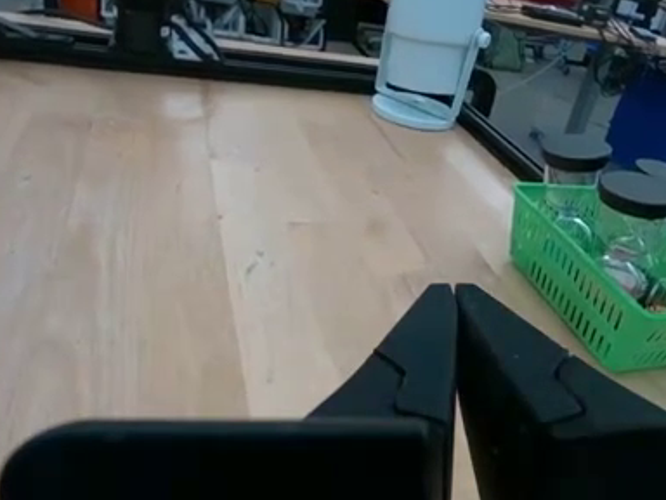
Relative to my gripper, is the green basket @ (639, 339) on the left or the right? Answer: The green basket @ (639, 339) is positioned to the gripper's right.
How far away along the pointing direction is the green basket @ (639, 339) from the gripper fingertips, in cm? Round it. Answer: Depth-wise, along the approach, the green basket @ (639, 339) lies in front of the fingers by 18 centimeters.
